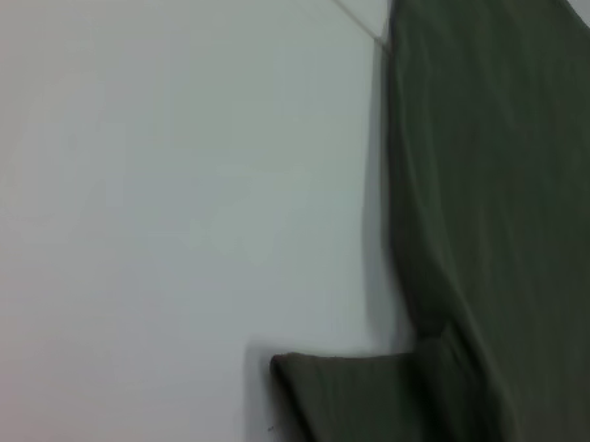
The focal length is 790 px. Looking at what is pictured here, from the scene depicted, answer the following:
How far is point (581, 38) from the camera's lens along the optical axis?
0.602 m

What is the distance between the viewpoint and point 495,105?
1.390 feet

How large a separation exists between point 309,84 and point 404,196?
58 millimetres

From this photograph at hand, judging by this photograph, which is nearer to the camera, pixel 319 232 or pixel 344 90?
pixel 319 232

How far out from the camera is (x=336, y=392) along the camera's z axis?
0.764 ft

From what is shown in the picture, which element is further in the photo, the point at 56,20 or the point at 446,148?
the point at 446,148

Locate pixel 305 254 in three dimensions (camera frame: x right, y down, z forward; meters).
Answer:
(0.003, 0.011, 0.254)

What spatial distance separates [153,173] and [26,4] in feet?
0.189

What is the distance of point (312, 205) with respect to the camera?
0.269 metres

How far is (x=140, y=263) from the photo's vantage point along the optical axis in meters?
0.202

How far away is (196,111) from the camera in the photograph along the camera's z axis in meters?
0.248

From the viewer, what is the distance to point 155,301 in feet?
0.657

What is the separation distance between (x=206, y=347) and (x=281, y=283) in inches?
1.61

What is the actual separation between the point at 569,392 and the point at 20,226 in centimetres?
23.7

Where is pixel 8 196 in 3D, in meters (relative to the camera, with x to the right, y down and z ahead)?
(-0.066, -0.006, 0.183)

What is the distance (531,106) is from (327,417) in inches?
11.64

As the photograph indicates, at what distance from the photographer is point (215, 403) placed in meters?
0.199

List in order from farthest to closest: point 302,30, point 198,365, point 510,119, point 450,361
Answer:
point 510,119, point 302,30, point 450,361, point 198,365

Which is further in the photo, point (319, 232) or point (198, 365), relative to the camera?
point (319, 232)

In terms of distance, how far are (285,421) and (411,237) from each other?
4.36 inches

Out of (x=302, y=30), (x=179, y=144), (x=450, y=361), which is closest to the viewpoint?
(x=179, y=144)

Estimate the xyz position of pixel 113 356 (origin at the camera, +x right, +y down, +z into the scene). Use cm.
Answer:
(-4.2, 3.1, 18.4)

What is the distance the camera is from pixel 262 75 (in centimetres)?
28.5
